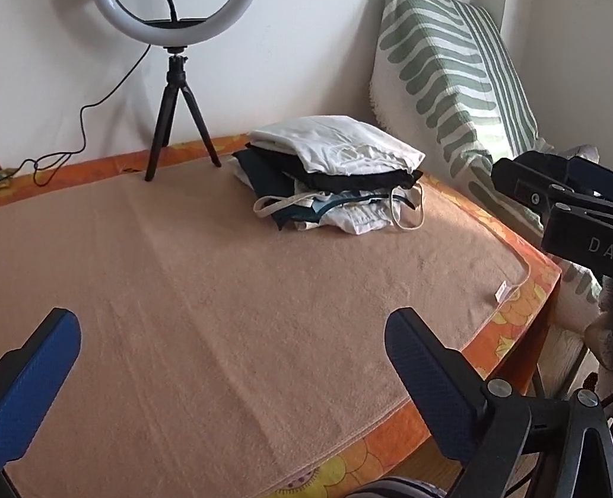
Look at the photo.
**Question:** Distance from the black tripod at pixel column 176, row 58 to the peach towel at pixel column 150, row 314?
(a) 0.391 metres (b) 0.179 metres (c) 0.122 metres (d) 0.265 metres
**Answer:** a

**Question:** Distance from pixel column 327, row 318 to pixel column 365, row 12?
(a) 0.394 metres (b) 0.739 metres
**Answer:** b

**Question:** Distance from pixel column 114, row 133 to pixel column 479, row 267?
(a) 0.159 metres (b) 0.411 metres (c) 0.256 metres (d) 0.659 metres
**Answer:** d

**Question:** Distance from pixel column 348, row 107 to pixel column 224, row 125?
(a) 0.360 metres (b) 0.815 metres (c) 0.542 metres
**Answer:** a

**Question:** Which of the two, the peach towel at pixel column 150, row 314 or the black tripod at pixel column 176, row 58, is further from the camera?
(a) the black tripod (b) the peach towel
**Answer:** a

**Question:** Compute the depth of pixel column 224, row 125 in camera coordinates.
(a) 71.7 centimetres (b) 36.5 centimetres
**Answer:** a

